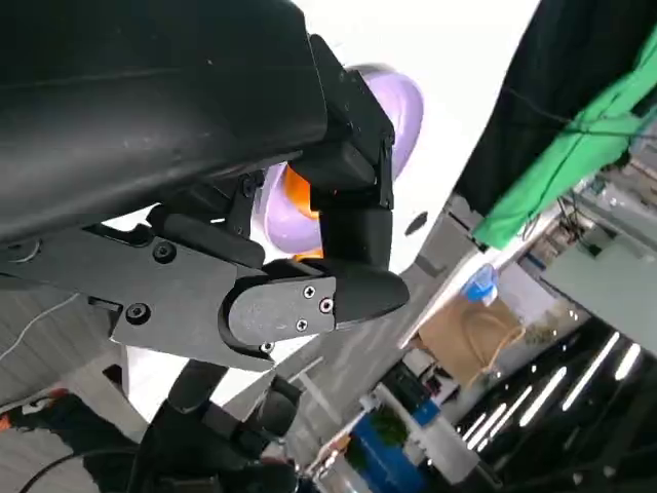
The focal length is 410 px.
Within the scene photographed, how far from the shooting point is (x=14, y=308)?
3.428 ft

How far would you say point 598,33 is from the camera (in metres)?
0.588

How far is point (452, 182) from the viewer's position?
71.1 centimetres

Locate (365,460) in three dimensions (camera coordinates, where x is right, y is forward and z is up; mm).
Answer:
(339, 4265, -2263)

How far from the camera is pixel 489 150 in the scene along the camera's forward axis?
32.05 inches

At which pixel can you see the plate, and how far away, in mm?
(407, 103), 380 mm

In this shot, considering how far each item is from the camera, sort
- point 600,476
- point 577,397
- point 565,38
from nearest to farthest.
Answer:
point 565,38, point 600,476, point 577,397

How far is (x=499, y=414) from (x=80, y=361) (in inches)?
177.29

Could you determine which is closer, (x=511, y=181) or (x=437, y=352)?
(x=511, y=181)

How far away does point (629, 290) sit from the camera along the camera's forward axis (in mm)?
1064

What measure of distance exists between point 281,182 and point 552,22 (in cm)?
52.2

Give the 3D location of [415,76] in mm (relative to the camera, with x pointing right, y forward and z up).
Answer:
(79, 392, 168)

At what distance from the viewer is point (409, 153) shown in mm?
438

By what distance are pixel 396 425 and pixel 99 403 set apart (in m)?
3.345

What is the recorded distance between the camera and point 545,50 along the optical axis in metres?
0.629

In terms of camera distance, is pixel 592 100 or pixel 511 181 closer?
pixel 592 100

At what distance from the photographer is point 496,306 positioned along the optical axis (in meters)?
1.328

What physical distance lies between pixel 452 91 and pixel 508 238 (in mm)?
526
